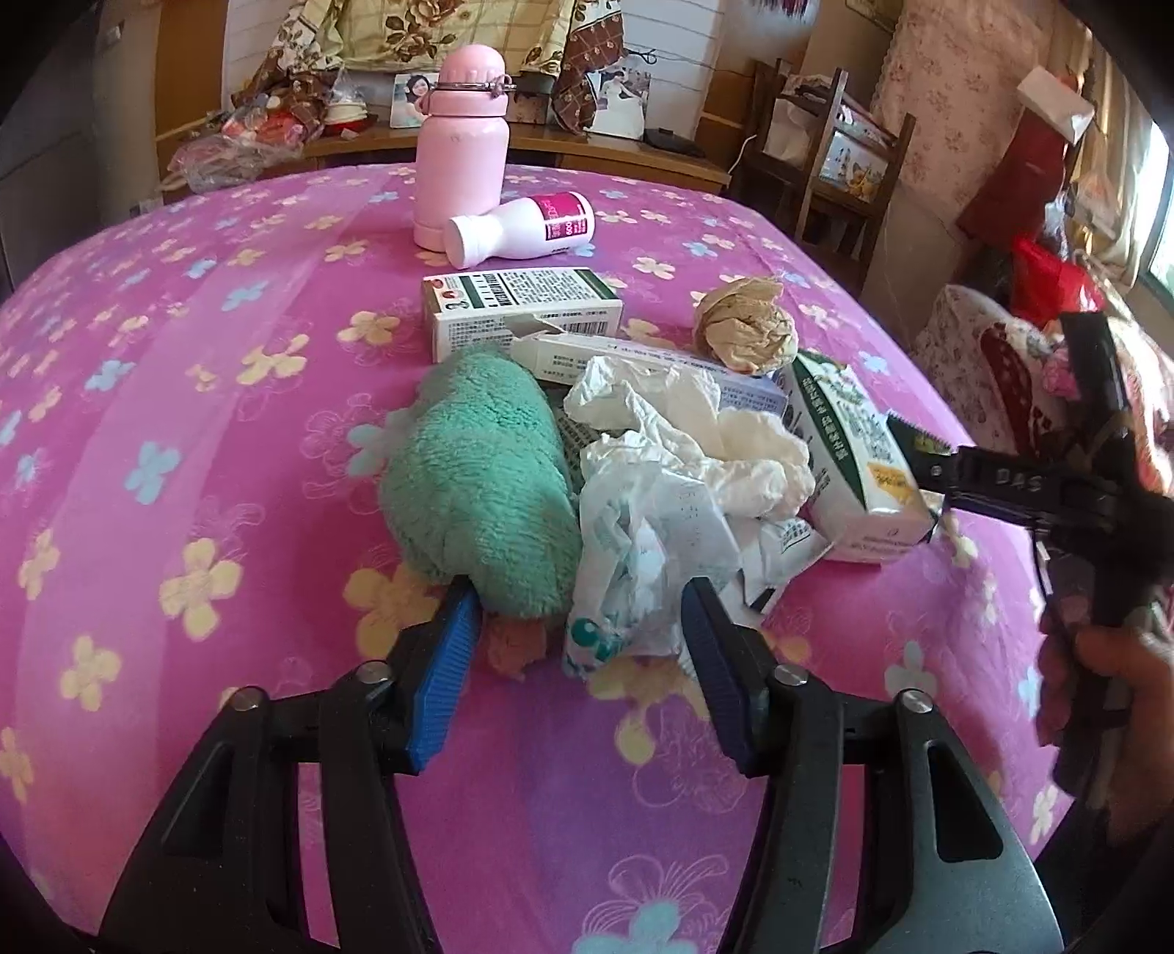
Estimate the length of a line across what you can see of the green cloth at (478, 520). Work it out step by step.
Physical size: about 5.7 cm
Edge pixels: (417, 569), (564, 453)
Size in the image = sqrt((564 - 417)^2 + (569 - 453)^2) = 187 px
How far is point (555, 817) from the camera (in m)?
0.102
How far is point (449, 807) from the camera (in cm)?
9.8
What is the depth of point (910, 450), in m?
0.207
